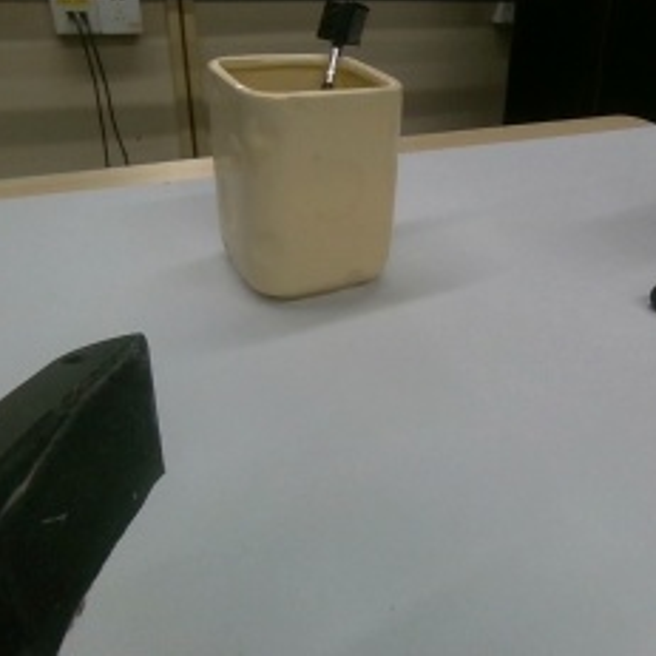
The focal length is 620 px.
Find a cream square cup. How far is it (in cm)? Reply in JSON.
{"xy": [305, 140], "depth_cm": 28.0}
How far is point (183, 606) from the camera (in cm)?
18.5
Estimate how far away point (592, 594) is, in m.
0.198
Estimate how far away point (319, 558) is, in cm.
20.2
